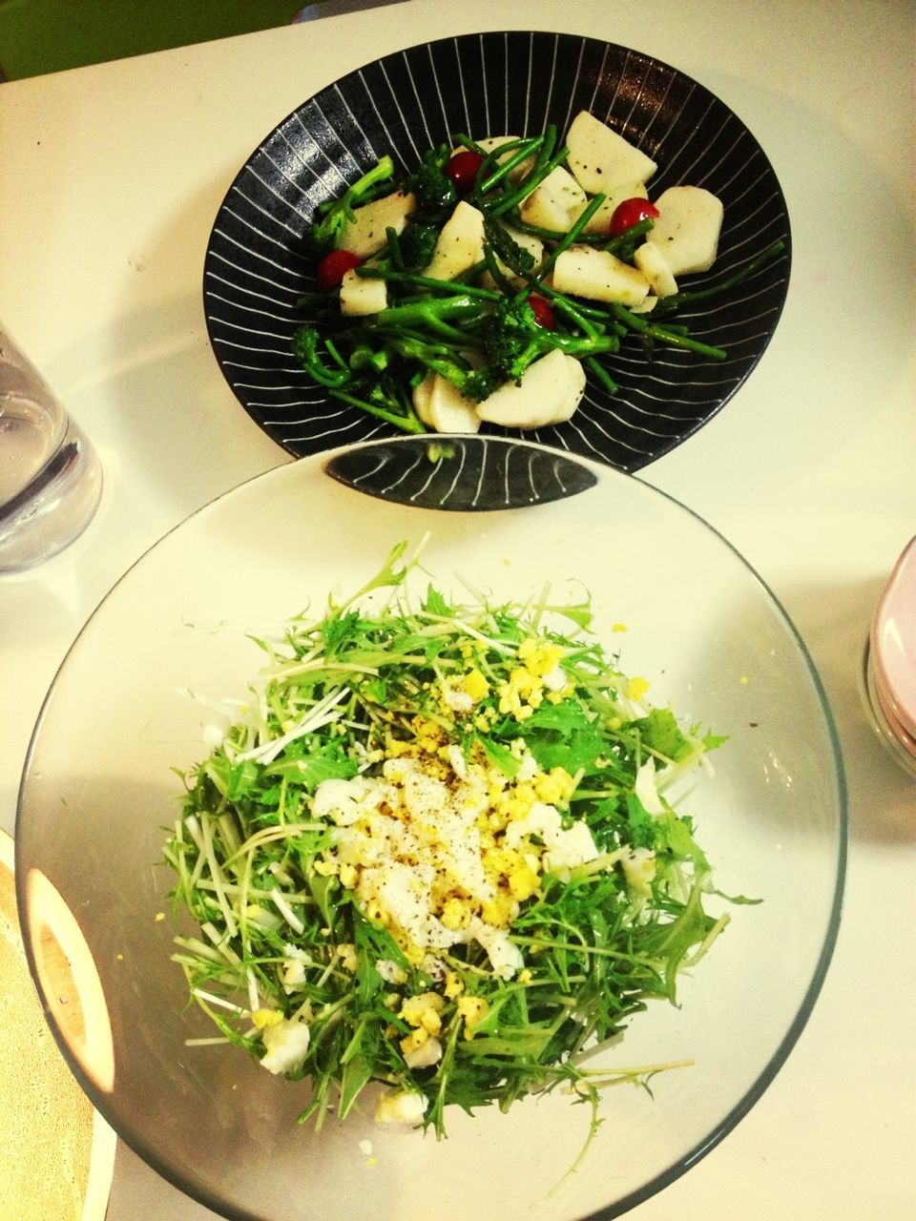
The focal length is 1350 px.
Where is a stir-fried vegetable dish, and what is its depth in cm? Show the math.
Location: (502, 279)
Edge pixels: (297, 331), (780, 243)
Size in the image = sqrt((780 - 297)^2 + (331 - 243)^2) = 491 px
Physical size: about 19.7 cm
Distance from the camera = focal length * physical size / size in the image = 1350 * 19.7 / 491 = 54.2 cm
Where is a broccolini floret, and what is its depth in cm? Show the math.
Location: (343, 209)
Edge pixels: (304, 252), (391, 159)
Size in the image = sqrt((391 - 304)^2 + (252 - 159)^2) = 127 px
Physical size: about 5.3 cm
Distance from the camera = focal length * physical size / size in the image = 1350 * 5.3 / 127 = 56.3 cm
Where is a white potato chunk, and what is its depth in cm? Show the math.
Location: (537, 395)
Edge pixels: (485, 420), (584, 370)
Size in the image = sqrt((584 - 485)^2 + (420 - 370)^2) = 111 px
Physical size: about 4.2 cm
Distance from the camera = focal length * physical size / size in the image = 1350 * 4.2 / 111 = 51.1 cm
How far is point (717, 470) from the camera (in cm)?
53.1
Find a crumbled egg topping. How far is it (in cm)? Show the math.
Location: (452, 836)
Edge pixels: (386, 975), (558, 652)
Size in the image = sqrt((558 - 386)^2 + (975 - 652)^2) = 366 px
Physical size: about 11.6 cm
Distance from the camera = focal length * physical size / size in the image = 1350 * 11.6 / 366 = 42.8 cm
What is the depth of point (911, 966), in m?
0.452
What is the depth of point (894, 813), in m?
0.467
